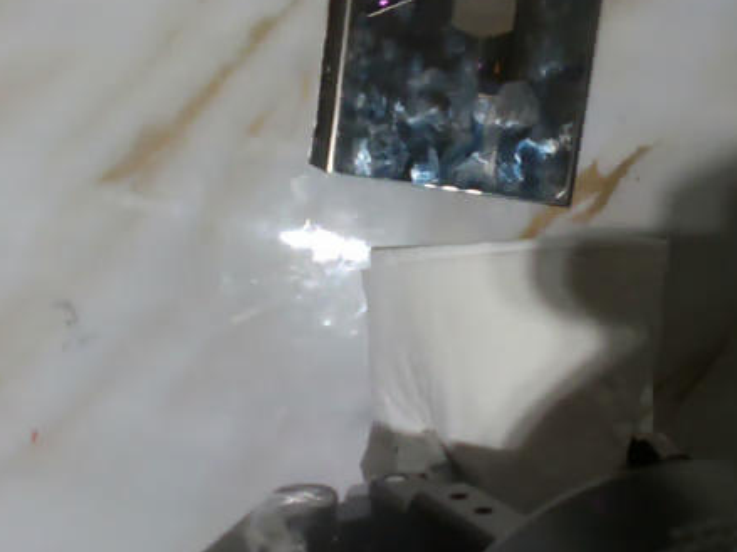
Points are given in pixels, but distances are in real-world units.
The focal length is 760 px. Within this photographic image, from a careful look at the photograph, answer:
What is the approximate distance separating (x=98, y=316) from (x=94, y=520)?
8.2cm

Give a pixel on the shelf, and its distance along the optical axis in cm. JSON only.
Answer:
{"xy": [454, 86], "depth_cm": 28.8}

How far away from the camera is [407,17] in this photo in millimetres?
290

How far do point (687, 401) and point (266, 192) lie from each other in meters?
0.183

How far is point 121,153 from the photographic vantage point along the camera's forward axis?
1.002ft

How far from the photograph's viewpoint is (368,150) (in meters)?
0.294

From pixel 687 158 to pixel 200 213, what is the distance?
0.190 metres

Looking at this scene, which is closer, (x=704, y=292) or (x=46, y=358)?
(x=704, y=292)

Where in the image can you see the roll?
(509, 354)

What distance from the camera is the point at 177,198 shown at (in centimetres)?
30.4

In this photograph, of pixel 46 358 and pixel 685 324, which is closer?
pixel 685 324

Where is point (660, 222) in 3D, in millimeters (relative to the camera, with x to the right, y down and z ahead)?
(112, -21, 289)

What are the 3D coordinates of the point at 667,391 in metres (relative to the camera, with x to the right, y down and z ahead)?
(0.115, 0.045, 0.289)

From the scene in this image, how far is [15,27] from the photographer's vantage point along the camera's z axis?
12.17 inches

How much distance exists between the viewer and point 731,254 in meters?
0.287

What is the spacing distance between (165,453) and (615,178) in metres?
0.207

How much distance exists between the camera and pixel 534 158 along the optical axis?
0.287 metres

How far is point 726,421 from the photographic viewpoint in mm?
288
